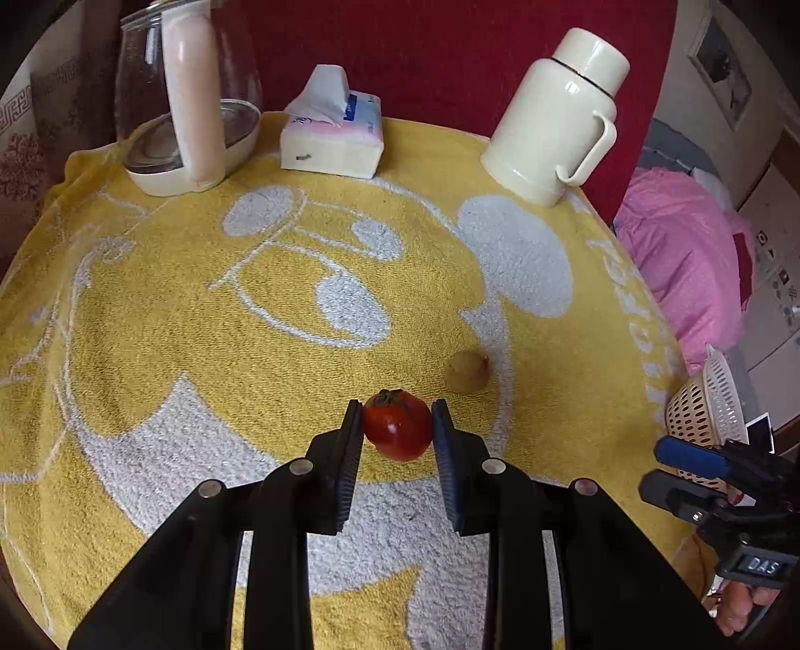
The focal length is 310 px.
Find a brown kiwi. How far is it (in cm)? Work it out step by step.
Pixel: (468, 371)
Edges: (462, 349), (473, 393)
Apparent span = √((473 − 462)² + (393 − 349)²) = 45 px
Physical span ≈ 3.0 cm
Distance = focal length × physical span ÷ apparent span = 310 × 3.0 ÷ 45 = 20.7 cm
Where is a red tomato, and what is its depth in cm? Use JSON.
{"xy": [397, 429], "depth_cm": 11.0}
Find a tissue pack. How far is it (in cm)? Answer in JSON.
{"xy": [332, 135], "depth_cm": 22.7}
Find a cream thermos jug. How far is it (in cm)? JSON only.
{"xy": [555, 120], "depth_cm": 24.9}
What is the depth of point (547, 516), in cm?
6.2
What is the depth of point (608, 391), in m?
0.23
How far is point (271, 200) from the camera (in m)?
0.23
